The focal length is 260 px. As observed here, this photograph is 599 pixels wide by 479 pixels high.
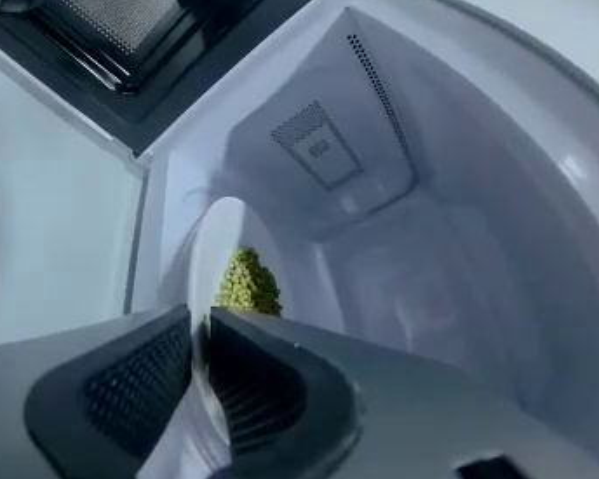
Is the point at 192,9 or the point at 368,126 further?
the point at 368,126

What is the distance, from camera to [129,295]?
0.549 feet

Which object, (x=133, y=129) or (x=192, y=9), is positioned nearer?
(x=192, y=9)

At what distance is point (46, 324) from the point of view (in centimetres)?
10.7

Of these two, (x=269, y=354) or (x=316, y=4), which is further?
(x=316, y=4)

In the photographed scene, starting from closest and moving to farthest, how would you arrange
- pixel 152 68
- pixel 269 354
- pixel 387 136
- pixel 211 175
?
pixel 269 354 → pixel 152 68 → pixel 211 175 → pixel 387 136

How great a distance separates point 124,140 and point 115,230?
0.275 ft

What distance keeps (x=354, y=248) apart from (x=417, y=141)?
167 mm

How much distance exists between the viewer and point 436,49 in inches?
3.88

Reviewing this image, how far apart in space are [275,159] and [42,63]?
0.24 m

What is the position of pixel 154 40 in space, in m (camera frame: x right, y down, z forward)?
(-0.097, -0.144, 0.135)

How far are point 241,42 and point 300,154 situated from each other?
0.14 metres

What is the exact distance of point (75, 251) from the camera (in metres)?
0.14

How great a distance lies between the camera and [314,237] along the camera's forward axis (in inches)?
15.03

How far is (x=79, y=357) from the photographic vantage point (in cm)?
5.0

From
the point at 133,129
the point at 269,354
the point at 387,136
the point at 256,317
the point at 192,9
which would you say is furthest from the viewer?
the point at 387,136

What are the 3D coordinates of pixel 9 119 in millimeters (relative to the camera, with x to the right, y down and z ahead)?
(-209, -82, 102)

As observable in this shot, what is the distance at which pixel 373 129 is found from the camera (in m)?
0.25

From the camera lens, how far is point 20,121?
4.33 inches

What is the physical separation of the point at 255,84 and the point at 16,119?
193 millimetres

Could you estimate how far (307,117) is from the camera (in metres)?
0.24

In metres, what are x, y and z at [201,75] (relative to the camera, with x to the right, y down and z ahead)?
(-0.066, -0.119, 0.158)

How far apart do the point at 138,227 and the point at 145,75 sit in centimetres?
12.7
